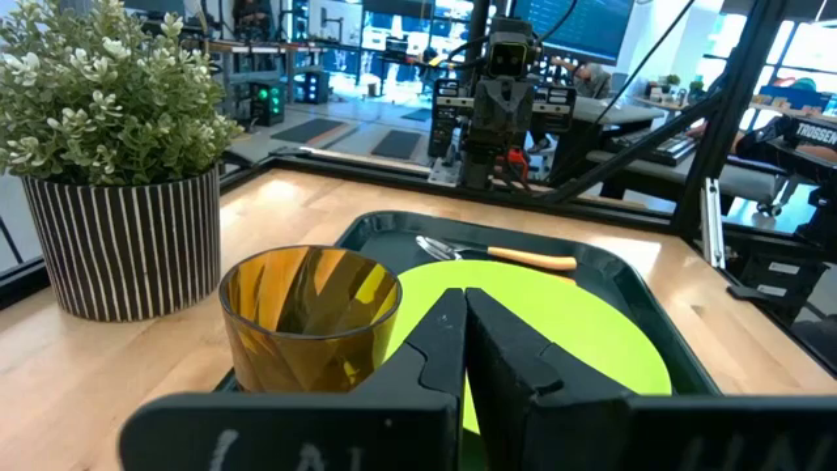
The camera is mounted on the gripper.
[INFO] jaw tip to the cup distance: 175 millimetres
